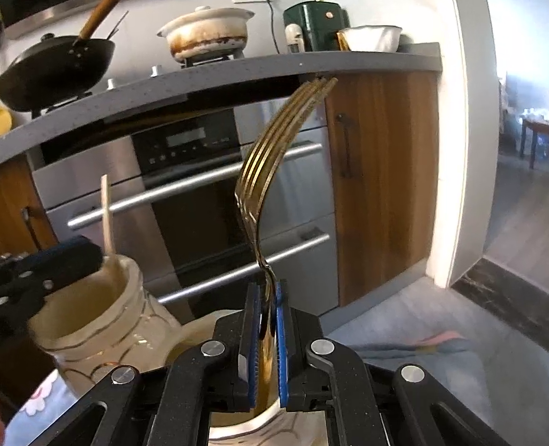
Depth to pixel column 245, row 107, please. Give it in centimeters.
50.7
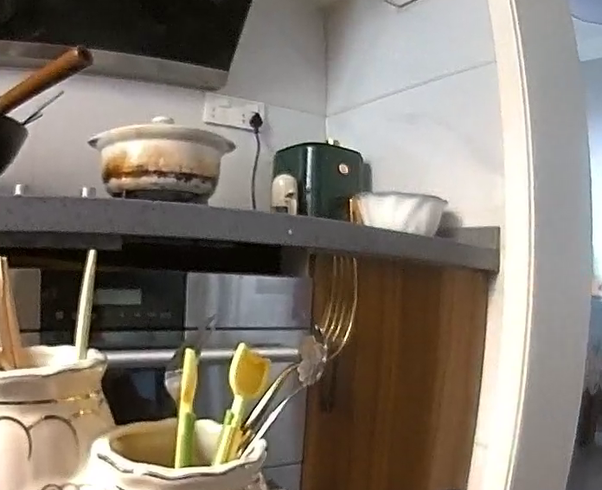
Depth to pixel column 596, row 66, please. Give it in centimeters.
322.5
